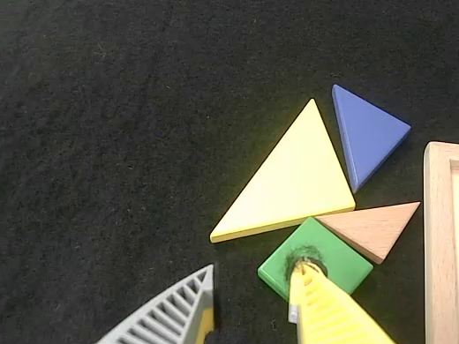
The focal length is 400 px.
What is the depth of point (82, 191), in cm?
20.1
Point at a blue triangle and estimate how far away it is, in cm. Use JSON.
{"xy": [372, 132], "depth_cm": 20.0}
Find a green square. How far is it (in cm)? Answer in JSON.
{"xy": [312, 240], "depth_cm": 17.2}
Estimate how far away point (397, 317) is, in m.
0.166
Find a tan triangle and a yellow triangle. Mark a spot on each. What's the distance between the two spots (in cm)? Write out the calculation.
Tan triangle: pixel (372, 231), depth ≈ 17.7 cm
Yellow triangle: pixel (298, 184), depth ≈ 18.7 cm
Difference across the image ≈ 3.7 cm
Depth difference = 18.7 - 17.7 = 1.0 cm
Distance = √(difference across the image² + depth difference²) = √(3.7² + 1.0²) = 3.8 cm
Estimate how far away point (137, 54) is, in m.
0.243
